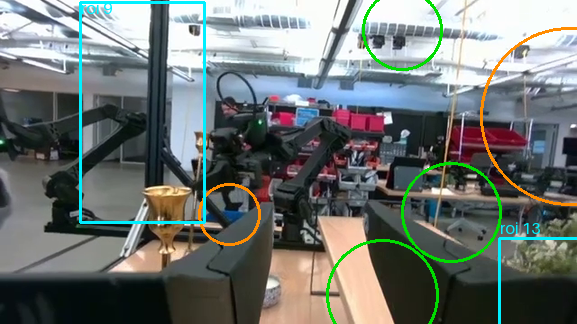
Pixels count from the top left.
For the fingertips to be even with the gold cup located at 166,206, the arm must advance 0.08 m.
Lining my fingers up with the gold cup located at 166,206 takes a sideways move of 0.09 m left.
